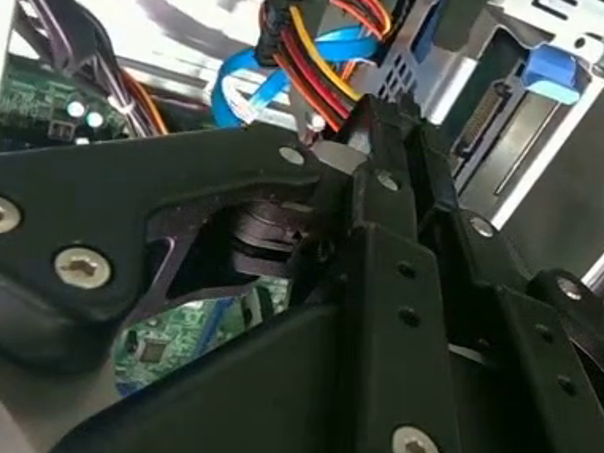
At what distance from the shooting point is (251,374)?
74 millimetres

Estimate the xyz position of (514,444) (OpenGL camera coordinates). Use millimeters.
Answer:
(27, -27, -79)

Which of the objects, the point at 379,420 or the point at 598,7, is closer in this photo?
the point at 379,420

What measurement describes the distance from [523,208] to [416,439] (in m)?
0.24

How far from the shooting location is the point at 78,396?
70 millimetres

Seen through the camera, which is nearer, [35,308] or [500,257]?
[35,308]

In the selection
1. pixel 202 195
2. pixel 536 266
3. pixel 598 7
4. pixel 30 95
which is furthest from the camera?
pixel 30 95

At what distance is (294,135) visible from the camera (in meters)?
0.12

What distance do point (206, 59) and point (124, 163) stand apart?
246 mm

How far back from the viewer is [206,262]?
4.26 inches

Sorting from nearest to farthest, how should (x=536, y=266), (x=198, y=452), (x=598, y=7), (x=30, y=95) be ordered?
(x=198, y=452)
(x=598, y=7)
(x=536, y=266)
(x=30, y=95)

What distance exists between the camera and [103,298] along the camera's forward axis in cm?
7.0

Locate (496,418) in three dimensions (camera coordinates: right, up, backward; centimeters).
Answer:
(2.5, -2.5, -8.1)

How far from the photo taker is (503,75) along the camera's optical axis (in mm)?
176

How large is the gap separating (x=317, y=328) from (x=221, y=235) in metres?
0.03

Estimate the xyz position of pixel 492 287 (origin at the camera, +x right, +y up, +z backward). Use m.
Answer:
(0.031, -0.010, -0.103)

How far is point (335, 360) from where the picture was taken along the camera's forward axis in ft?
0.26

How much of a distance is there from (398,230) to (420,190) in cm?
3.1

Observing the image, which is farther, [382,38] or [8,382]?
[382,38]

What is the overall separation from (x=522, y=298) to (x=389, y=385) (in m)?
0.04

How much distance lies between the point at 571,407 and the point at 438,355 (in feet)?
0.06

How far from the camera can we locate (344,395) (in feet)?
0.23

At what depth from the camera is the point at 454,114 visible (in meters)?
0.19
